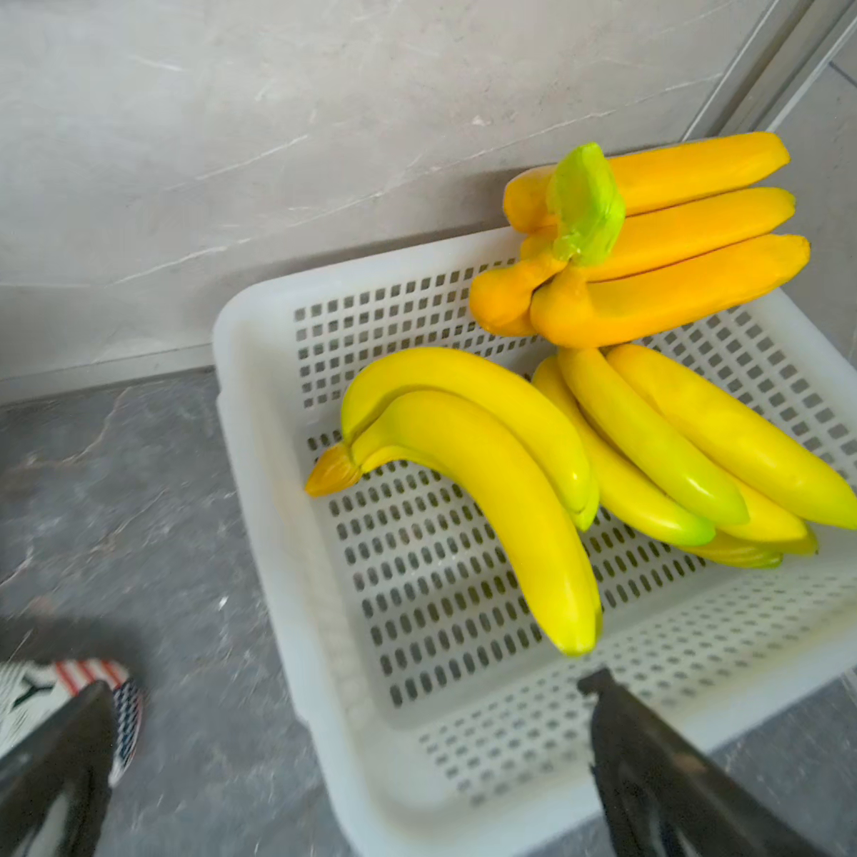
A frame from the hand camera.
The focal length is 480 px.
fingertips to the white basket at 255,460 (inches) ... 5.5
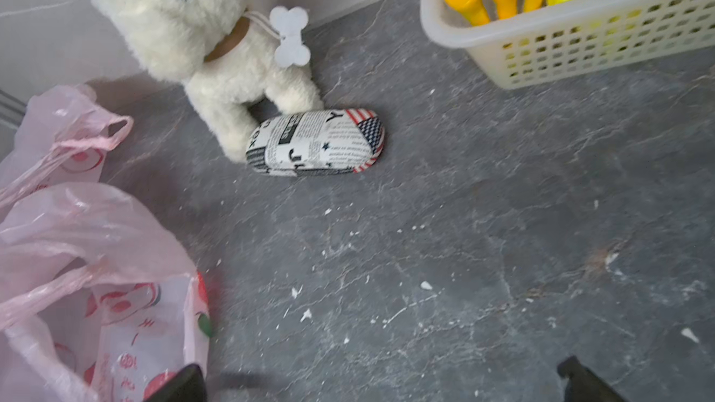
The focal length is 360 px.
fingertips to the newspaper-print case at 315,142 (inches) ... 10.6
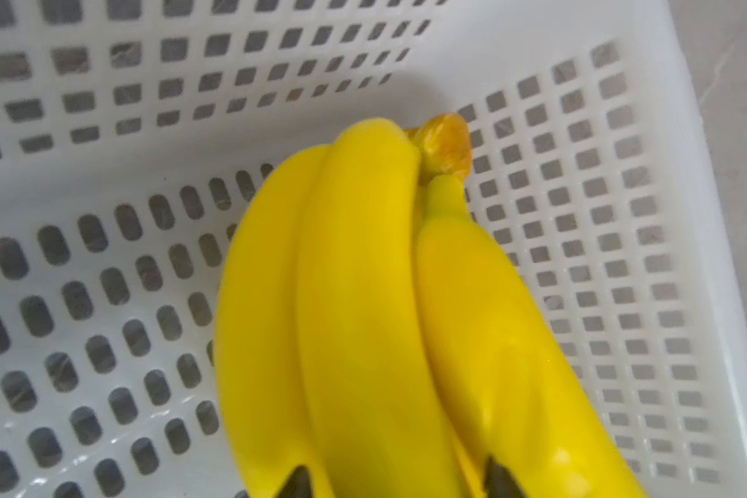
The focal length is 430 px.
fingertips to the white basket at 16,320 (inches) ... 4.1
